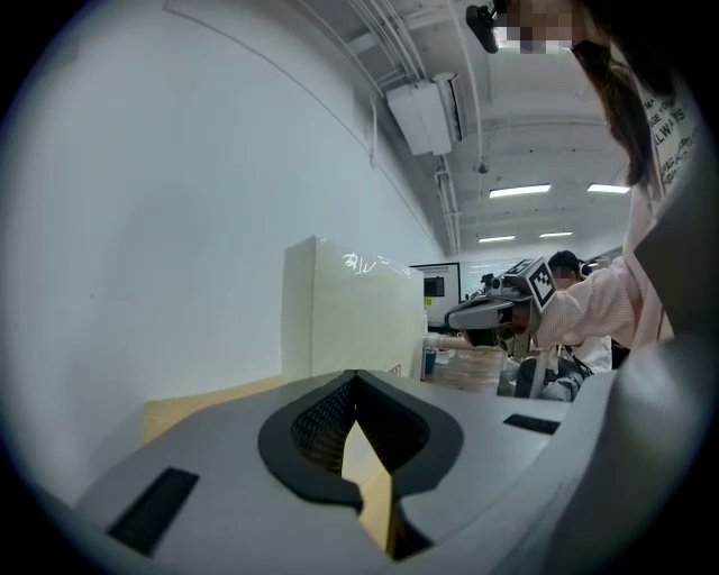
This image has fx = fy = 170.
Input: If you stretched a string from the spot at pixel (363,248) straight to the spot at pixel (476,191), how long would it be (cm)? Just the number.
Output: 400.3
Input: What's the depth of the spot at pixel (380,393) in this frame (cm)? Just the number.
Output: 7.8
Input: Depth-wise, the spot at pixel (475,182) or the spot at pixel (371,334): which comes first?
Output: spot at pixel (371,334)
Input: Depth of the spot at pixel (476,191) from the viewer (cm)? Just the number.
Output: 317.2
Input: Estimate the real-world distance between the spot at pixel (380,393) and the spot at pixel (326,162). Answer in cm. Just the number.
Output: 95.5
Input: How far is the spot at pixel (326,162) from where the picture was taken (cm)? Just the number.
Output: 72.7
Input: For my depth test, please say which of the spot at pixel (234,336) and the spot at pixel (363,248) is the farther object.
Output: spot at pixel (363,248)
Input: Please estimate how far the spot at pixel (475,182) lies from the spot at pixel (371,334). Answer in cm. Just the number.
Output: 437.8
